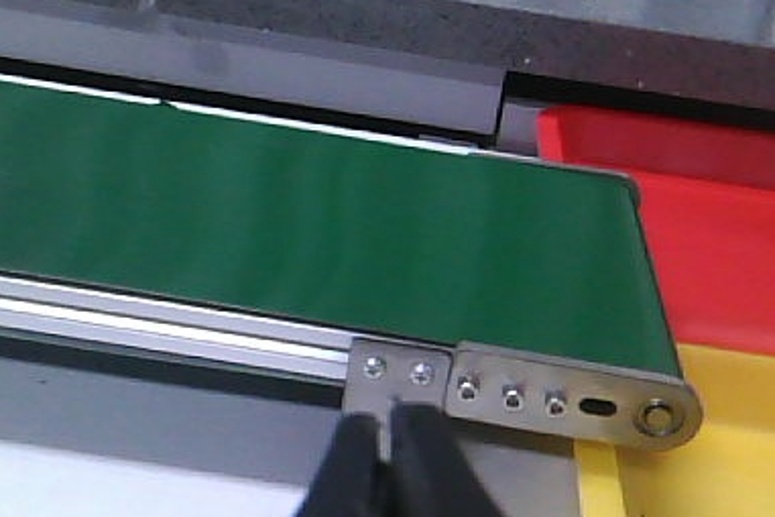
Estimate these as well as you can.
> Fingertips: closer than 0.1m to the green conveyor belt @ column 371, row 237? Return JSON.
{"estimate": false}
